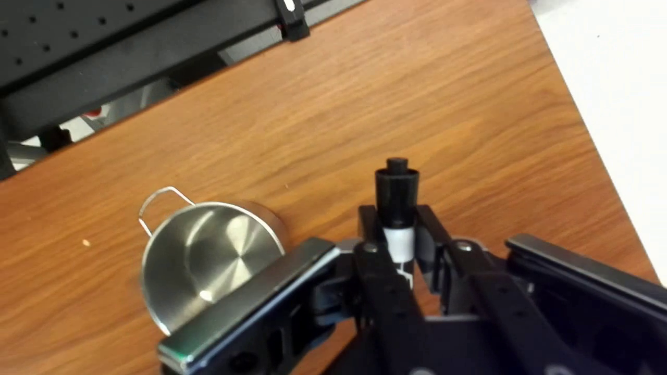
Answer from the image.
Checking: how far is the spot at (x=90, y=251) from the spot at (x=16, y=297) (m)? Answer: Approximately 0.070 m.
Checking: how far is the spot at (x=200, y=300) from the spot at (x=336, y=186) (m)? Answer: Approximately 0.142 m.
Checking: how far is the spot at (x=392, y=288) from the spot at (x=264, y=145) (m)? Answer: Approximately 0.230 m.
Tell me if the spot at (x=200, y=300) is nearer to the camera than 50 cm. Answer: Yes.
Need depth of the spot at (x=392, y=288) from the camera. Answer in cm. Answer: Approximately 9.7 cm.
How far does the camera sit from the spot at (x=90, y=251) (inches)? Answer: Approximately 12.1 in.
